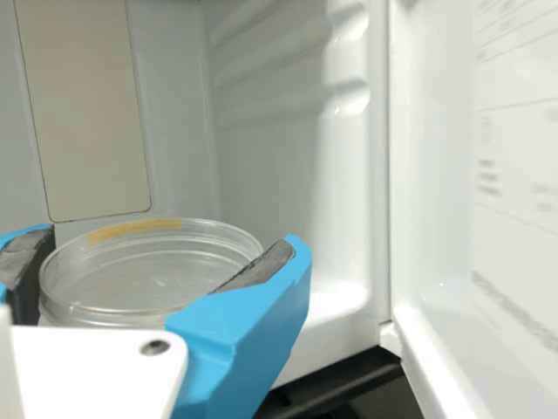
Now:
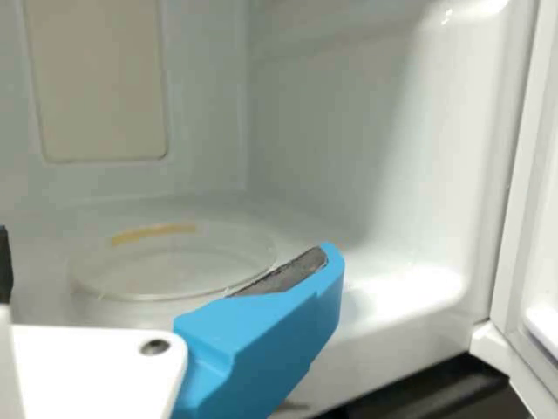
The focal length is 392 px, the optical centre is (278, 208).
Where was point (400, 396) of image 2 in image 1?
[329, 380]
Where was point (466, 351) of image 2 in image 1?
[377, 344]
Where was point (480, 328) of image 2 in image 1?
[385, 327]
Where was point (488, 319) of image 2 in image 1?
[390, 320]
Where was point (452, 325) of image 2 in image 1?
[363, 324]
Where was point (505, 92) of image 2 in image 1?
[374, 162]
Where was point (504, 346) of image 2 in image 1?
[401, 338]
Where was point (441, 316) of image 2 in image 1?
[353, 318]
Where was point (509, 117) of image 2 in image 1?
[379, 177]
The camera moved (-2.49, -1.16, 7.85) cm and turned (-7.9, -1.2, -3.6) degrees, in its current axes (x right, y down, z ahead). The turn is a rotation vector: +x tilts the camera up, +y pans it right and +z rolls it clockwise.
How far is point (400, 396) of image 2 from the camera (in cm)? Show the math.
Same point in image 1: (329, 380)
Lens distortion: small
Corrected for the turn = (329, 380) rotated by (7.9, 1.2, 3.6) degrees = (326, 322)
Disparity in x = 326 − 400 = -74 px
Pixels from centre = 326 − 278 = 48 px
Depth = (focal length × move right − pixels from centre × move ahead) ÷ disparity = (392 × (-2.49) − 48 × 7.85) ÷ (-74) = (-976.08 − 376.8) ÷ (-74) = -1352.88 ÷ (-74) = 18.3 cm
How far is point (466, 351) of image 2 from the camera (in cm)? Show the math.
Same point in image 1: (377, 344)
Lens distortion: small
Corrected for the turn = (377, 344) rotated by (7.9, 1.2, 3.6) degrees = (375, 292)
Disparity in x = 375 − 466 = -91 px
Pixels from centre = 375 − 278 = 97 px
Depth = (focal length × move right − pixels from centre × move ahead) ÷ disparity = (392 × (-2.49) − 97 × 7.85) ÷ (-91) = (-976.08 − 761.45) ÷ (-91) = -1737.53 ÷ (-91) = 19.1 cm
